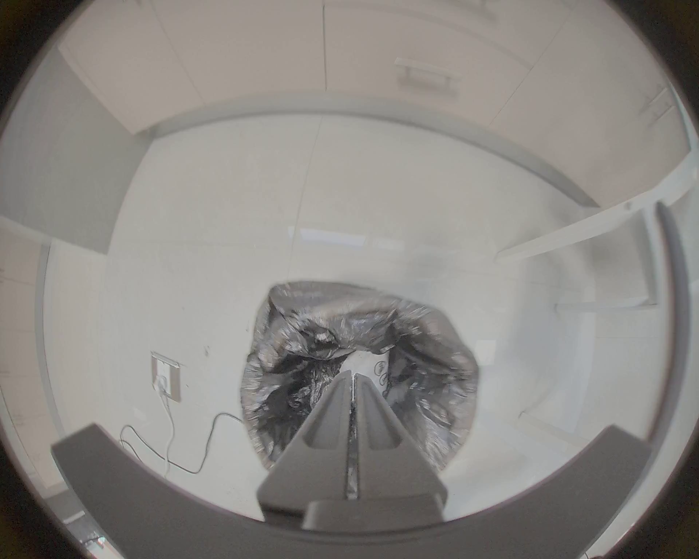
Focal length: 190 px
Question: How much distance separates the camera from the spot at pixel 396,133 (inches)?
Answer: 17.9 inches or so.

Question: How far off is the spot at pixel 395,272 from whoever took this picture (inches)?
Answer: I'd estimate 16.0 inches.

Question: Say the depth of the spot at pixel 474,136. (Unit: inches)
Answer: Its depth is about 18.0 inches.

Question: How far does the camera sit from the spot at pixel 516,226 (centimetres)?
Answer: The spot at pixel 516,226 sits about 43.5 centimetres away.

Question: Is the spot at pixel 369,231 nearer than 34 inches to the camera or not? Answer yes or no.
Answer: yes

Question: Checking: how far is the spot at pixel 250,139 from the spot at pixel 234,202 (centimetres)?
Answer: About 22.0 centimetres apart.

